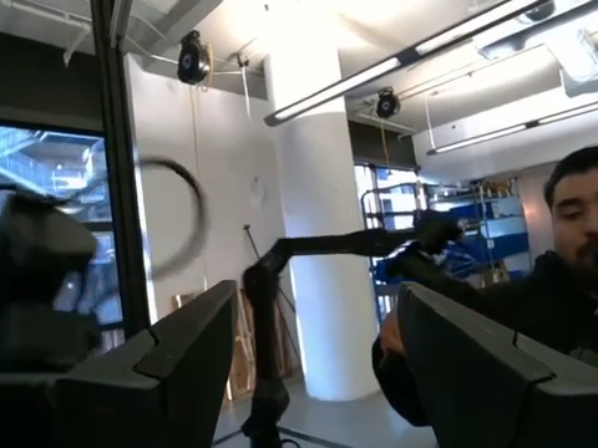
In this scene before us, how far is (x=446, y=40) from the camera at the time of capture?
248.5 cm

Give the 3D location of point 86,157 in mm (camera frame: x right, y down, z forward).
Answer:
(-1739, -545, 3204)

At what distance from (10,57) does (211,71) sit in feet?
4.951

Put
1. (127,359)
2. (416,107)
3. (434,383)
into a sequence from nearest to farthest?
(127,359), (434,383), (416,107)

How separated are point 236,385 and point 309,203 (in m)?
1.682

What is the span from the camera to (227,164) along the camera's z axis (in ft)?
11.968

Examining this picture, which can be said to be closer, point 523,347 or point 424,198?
point 523,347

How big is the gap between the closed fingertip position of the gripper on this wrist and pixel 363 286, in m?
3.471

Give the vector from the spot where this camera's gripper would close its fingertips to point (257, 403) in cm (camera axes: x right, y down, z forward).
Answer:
(-8.9, 33.8, 68.4)

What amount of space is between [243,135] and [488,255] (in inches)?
130.02

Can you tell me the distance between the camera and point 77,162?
3.163m

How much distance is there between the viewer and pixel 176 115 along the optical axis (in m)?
3.448

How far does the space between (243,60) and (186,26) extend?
673 mm

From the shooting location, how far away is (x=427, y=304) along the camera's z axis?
9.0 cm

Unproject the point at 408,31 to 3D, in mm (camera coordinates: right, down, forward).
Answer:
(959, -1704, 3619)

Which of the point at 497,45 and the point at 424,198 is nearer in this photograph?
the point at 497,45

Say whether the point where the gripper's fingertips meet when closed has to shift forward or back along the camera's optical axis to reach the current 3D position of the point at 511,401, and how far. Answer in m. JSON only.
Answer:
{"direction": "back", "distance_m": 0.046}

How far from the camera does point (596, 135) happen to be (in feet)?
15.344

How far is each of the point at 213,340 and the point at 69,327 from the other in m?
0.215

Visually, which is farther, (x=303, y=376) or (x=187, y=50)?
(x=303, y=376)

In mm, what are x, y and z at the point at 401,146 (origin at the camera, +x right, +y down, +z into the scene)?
(1430, -1091, 5740)

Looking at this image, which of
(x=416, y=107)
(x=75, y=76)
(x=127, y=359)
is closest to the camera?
(x=127, y=359)

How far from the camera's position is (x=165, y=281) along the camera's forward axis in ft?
10.689

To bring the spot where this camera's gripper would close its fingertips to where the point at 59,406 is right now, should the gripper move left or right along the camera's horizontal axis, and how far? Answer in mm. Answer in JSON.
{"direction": "left", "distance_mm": 26}

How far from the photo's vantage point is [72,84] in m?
3.088

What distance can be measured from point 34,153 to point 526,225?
5.336 metres

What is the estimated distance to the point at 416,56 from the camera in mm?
2612
